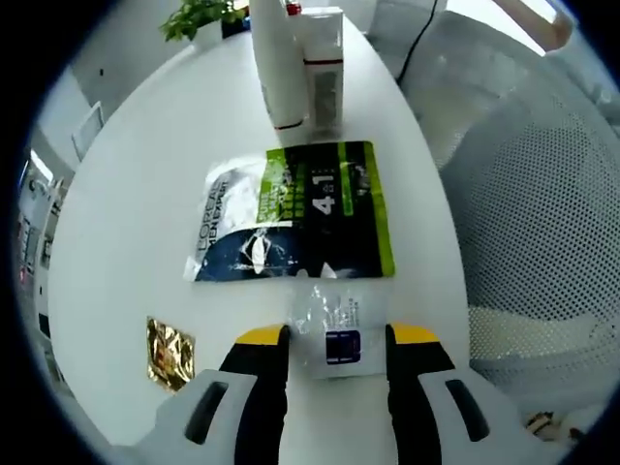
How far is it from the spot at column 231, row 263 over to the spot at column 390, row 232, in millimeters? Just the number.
118

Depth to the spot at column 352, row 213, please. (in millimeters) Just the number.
146

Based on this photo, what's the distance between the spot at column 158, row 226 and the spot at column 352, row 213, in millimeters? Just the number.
188

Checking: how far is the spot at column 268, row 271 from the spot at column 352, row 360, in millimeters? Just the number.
81

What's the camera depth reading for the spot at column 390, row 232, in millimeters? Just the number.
143

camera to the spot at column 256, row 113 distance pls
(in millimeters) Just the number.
199

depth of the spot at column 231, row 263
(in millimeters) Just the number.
135

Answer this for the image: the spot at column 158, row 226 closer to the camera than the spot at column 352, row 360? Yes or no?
no

